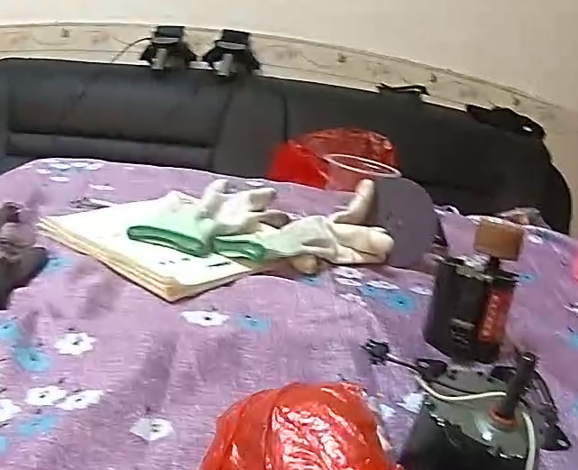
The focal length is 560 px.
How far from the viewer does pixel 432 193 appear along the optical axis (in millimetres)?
1546

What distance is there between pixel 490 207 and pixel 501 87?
46.1 cm

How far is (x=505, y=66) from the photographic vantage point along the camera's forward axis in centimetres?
169.5

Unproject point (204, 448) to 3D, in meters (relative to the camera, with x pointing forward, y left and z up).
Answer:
(0.236, 0.039, -0.096)

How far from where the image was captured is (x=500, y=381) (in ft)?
0.78

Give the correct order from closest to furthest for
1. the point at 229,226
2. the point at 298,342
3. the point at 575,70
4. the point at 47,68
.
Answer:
the point at 298,342 → the point at 229,226 → the point at 47,68 → the point at 575,70

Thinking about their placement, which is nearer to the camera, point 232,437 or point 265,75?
point 232,437

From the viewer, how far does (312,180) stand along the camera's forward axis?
1.25 metres

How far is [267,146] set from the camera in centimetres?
146.4

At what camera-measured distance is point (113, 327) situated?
31.9 centimetres

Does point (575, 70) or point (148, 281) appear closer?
point (148, 281)

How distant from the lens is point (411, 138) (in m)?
1.56

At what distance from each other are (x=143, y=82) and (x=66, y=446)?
56.14 inches

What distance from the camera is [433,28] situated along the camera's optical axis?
1.67 meters

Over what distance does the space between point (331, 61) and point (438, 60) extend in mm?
343

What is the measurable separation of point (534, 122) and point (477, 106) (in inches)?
7.54

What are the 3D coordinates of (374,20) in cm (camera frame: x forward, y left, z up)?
(165.9, -26.4, 69.2)
